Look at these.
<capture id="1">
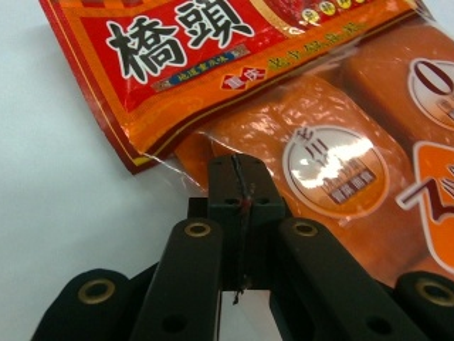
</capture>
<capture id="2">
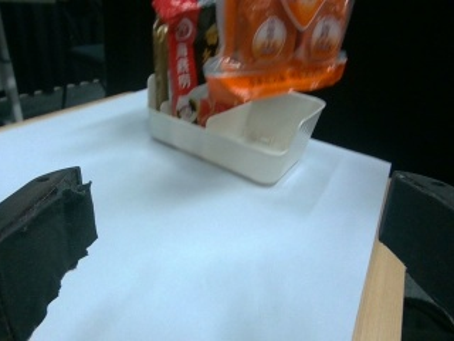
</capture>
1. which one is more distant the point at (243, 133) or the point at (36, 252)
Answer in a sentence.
Checking the point at (243, 133) against the point at (36, 252), the farther from the camera turns out to be the point at (243, 133).
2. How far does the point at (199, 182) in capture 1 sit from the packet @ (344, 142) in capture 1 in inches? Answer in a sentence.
Taking depth into account, the packet @ (344, 142) in capture 1 and the point at (199, 182) in capture 1 are 1.9 inches apart.
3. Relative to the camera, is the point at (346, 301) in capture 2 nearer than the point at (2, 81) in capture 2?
Yes
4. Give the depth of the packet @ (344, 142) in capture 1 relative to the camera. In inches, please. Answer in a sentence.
The camera sees the packet @ (344, 142) in capture 1 at a depth of 4.1 inches.
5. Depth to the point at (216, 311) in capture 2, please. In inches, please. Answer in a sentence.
The scene depth at the point at (216, 311) in capture 2 is 9.5 inches.
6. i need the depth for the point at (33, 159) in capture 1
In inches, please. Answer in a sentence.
Along the camera's viewing axis, the point at (33, 159) in capture 1 is 4.5 inches out.
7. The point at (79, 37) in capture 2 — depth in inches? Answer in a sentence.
The distance from the camera to the point at (79, 37) in capture 2 is 80.5 inches.
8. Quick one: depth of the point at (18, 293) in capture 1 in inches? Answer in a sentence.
Relative to the camera, the point at (18, 293) in capture 1 sits at a depth of 3.7 inches.
